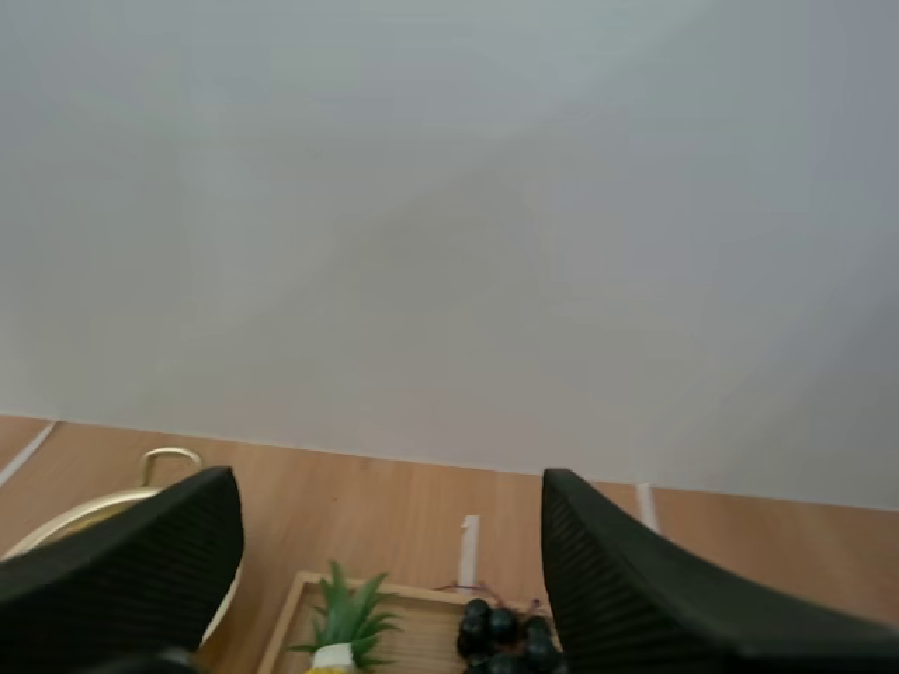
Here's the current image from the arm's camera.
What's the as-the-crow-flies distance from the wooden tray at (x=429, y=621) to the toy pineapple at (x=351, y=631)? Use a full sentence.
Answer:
The distance separating the wooden tray at (x=429, y=621) and the toy pineapple at (x=351, y=631) is roughly 7.5 cm.
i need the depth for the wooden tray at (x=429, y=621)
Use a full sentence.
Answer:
As far as I can tell, the wooden tray at (x=429, y=621) is 40.1 cm from the camera.
